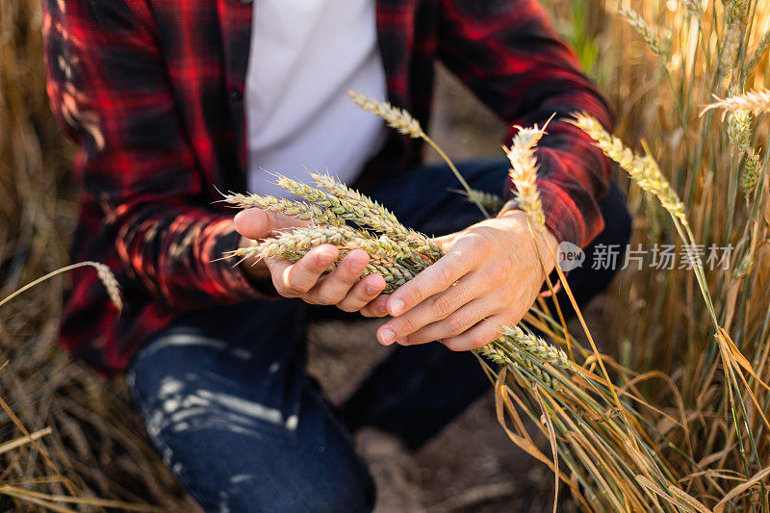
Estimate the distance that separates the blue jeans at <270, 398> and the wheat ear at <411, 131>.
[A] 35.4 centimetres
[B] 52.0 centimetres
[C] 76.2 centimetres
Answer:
A
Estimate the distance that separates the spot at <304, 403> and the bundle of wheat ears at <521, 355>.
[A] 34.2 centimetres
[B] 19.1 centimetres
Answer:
A
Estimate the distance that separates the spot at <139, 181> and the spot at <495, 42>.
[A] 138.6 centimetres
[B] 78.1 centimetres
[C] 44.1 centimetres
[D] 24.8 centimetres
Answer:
C
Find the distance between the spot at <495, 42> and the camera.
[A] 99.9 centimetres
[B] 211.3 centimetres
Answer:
A
